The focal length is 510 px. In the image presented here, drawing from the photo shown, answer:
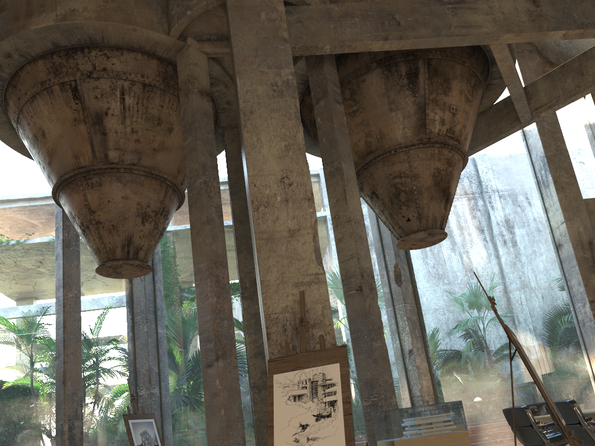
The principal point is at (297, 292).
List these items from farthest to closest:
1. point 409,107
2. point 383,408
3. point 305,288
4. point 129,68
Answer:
point 409,107, point 129,68, point 383,408, point 305,288

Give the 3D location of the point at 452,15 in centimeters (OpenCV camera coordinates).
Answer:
(209, -373, 691)

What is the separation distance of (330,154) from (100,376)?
132 ft

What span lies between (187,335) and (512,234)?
33.2 m

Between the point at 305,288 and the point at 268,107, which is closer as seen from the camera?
the point at 305,288

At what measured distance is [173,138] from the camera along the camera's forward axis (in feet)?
25.3

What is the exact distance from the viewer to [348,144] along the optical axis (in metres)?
7.06

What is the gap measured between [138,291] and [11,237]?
4013 centimetres

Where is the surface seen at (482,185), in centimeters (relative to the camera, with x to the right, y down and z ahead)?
(1848, -1064, 5100)

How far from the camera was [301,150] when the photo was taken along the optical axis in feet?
17.0

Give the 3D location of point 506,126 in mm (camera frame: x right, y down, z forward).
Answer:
(3831, -3032, 9338)

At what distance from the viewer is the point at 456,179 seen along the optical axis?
27.0 ft

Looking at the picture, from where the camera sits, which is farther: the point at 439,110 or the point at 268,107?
the point at 439,110

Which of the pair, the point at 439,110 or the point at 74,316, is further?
the point at 74,316

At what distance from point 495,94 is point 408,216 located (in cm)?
329

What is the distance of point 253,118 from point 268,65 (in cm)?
66

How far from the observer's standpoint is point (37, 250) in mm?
41912

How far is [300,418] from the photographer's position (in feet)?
12.9

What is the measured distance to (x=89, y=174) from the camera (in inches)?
286

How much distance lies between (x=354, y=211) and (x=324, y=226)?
4149 cm

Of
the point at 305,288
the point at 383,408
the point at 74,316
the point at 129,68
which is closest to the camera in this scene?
the point at 305,288

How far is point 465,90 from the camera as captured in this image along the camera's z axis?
25.9ft

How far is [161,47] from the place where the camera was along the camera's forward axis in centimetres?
716
